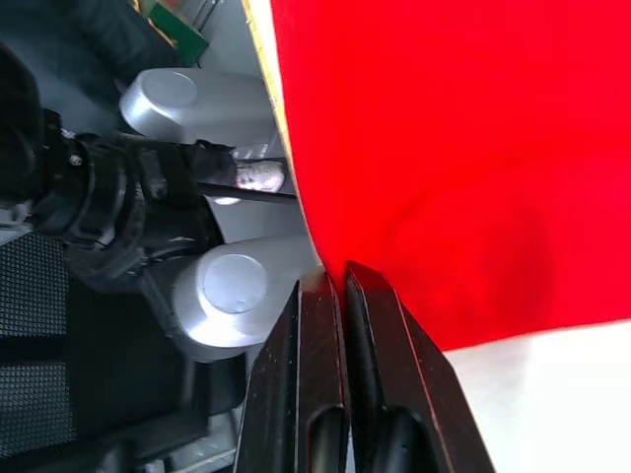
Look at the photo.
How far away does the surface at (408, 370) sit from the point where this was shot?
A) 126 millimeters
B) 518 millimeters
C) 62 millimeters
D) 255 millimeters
C) 62 millimeters
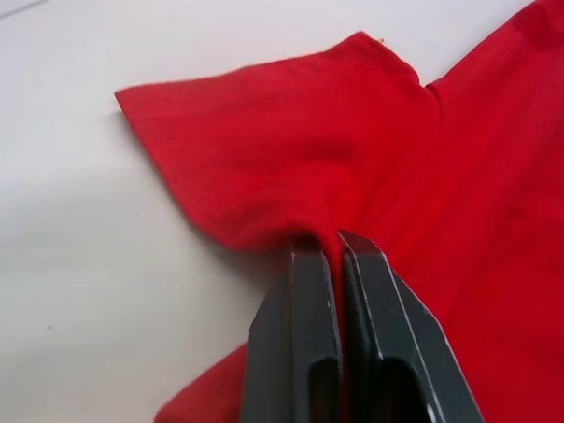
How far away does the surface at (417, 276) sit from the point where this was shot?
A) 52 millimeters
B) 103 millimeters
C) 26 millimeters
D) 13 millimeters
B) 103 millimeters
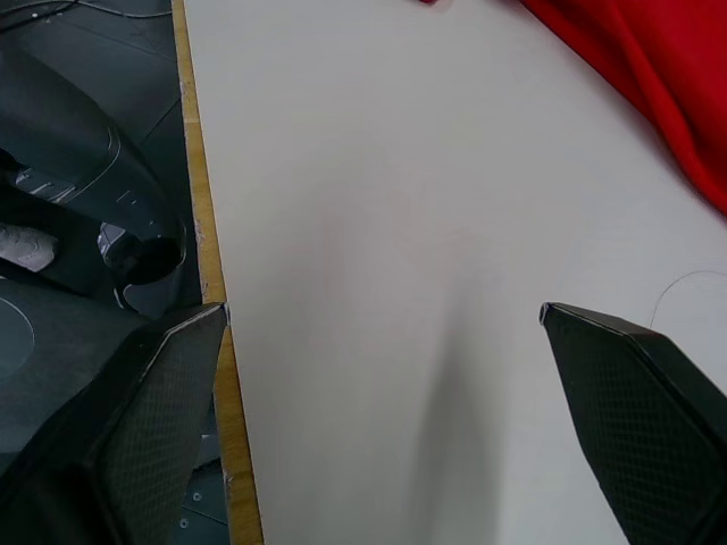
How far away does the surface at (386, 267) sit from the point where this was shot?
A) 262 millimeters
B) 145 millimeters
B) 145 millimeters
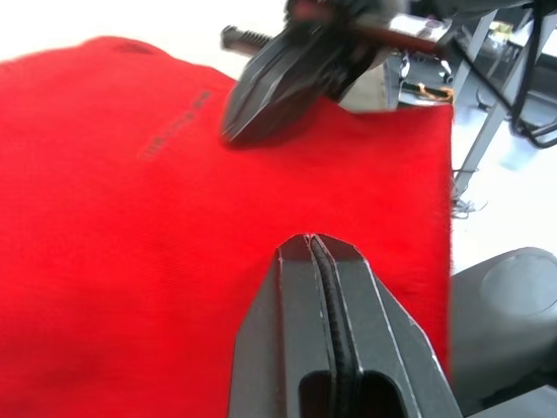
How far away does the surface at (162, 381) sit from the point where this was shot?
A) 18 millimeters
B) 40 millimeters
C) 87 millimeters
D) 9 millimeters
C) 87 millimeters
